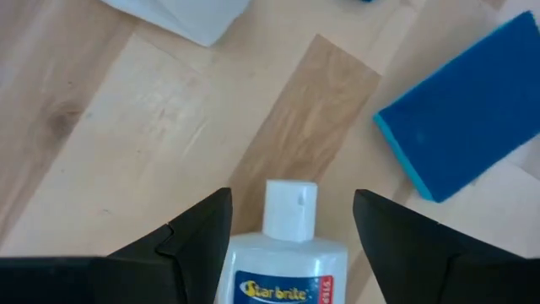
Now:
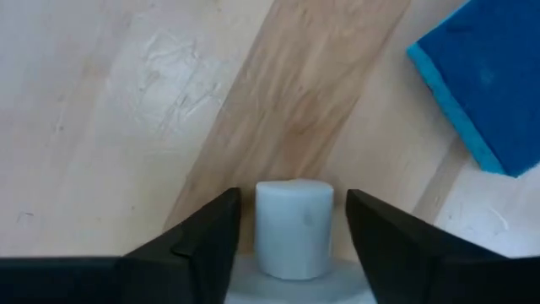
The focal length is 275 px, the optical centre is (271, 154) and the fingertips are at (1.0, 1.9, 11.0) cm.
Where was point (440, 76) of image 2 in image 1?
[392, 135]
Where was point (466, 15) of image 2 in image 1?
[411, 99]
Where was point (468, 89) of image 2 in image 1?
[410, 146]
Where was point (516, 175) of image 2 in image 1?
[440, 201]
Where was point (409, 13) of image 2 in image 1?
[375, 94]
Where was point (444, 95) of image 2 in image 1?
[396, 147]
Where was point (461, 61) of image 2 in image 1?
[405, 127]
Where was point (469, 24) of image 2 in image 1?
[413, 104]
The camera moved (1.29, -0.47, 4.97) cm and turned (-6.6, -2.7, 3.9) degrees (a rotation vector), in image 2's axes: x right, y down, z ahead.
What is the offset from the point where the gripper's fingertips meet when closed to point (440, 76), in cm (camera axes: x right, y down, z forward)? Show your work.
Match in image 1: (392, 135)
Lens distortion: small
Without the rotation = (392, 135) rotated by (6.6, 2.7, -3.9) degrees = (407, 93)
Shift in x = 407 - 440 = -33 px
Pixels from centre = 407 - 271 = 136 px
Depth = (focal length * move right - pixels from centre * move ahead) / shift = (275 * 1.29 - 136 * 4.97) / (-33) = (354.75 - 675.92) / (-33) = -321.17 / (-33) = 9.7 cm
Right of the camera = (x - centre x) * depth / focal length = (440 - 271) * 9.7 / 275 = 6.0 cm
Down from the camera = (y - centre y) * depth / focal length = (76 - 154) * 9.7 / 275 = -2.8 cm
Offset = (right, down, depth) - fingertips = (6.0, -2.8, 9.7) - (1.0, 1.9, 11.0) = (5.0, -4.7, -1.3) cm
Between the fingers? no
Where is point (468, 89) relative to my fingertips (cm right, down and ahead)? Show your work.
Match in image 1: (410, 146)
Lens distortion: small
Without the rotation = (410, 146) rotated by (6.6, 2.7, -3.9) degrees = (427, 103)
Shift in x = 427 - 468 = -41 px
Pixels from centre = 427 - 271 = 156 px
Depth = (focal length * move right - pixels from centre * move ahead) / shift = (275 * 1.29 - 156 * 4.97) / (-41) = (354.75 - 775.32) / (-41) = -420.57 / (-41) = 10.3 cm
Right of the camera = (x - centre x) * depth / focal length = (468 - 271) * 10.3 / 275 = 7.4 cm
Down from the camera = (y - centre y) * depth / focal length = (89 - 154) * 10.3 / 275 = -2.4 cm
Offset = (right, down, depth) - fingertips = (7.4, -2.4, 10.3) - (1.0, 1.9, 11.0) = (6.4, -4.3, -0.7) cm
Between the fingers? no
